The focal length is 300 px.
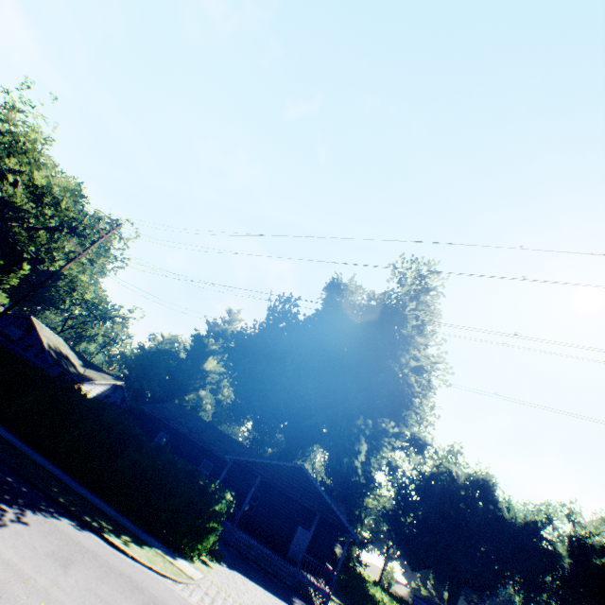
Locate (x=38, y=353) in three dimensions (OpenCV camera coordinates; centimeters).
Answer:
(-2373, 454, 2717)

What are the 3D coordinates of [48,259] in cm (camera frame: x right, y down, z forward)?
(-3448, -584, 4109)

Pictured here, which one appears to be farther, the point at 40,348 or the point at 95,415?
the point at 40,348

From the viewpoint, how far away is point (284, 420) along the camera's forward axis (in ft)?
102

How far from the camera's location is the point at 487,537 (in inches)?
1724

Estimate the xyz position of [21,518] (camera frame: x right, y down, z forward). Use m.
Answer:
(-7.71, 5.92, 8.29)

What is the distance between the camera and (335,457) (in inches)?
1090

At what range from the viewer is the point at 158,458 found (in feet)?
48.5

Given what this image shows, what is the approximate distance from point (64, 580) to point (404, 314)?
25.5 m

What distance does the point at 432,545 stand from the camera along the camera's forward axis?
44312mm

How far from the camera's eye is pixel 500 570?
1670 inches

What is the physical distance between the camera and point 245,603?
12430mm

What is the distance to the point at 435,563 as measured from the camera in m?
42.4

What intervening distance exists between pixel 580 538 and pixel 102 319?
247 ft

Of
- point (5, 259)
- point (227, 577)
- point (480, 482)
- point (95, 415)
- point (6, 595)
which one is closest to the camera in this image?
point (6, 595)

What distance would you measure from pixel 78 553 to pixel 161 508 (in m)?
5.68

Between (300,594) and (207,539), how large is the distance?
38.5 feet

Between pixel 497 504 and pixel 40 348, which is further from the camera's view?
pixel 497 504

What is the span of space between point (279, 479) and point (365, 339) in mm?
13251

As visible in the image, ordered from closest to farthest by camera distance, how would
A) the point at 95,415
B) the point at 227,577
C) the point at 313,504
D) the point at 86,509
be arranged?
the point at 86,509, the point at 227,577, the point at 95,415, the point at 313,504

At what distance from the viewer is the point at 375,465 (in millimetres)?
29391

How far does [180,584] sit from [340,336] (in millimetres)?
21565
